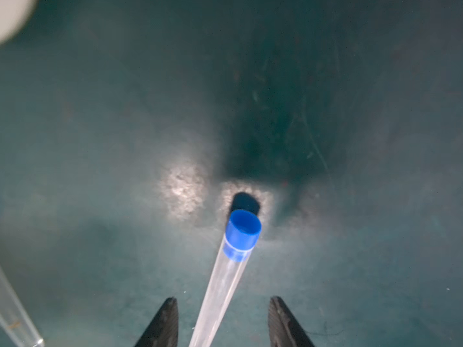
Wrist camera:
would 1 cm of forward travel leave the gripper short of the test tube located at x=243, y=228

yes

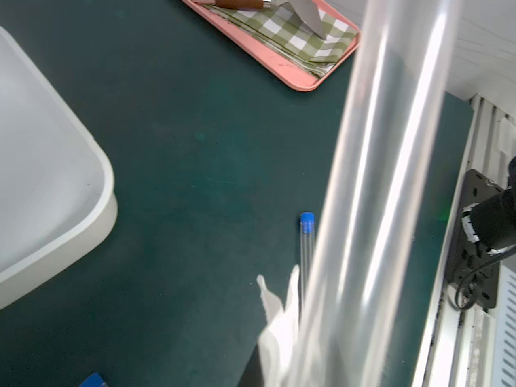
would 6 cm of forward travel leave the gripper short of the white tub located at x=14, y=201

yes

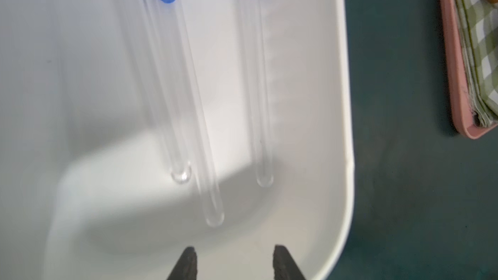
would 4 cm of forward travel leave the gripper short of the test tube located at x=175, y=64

yes

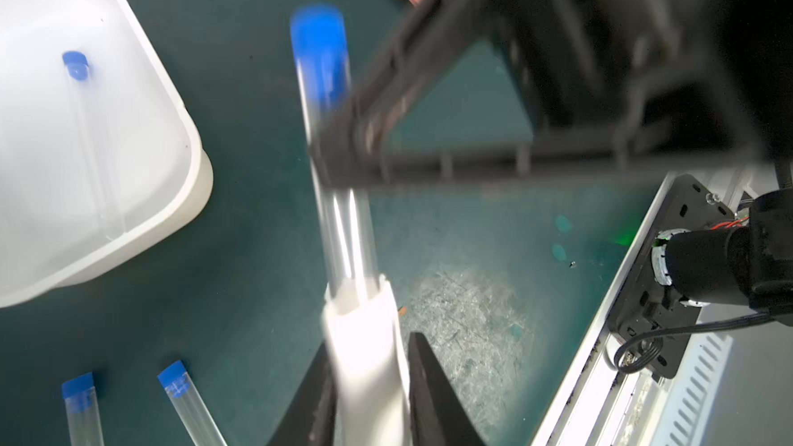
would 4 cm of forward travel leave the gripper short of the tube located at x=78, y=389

yes

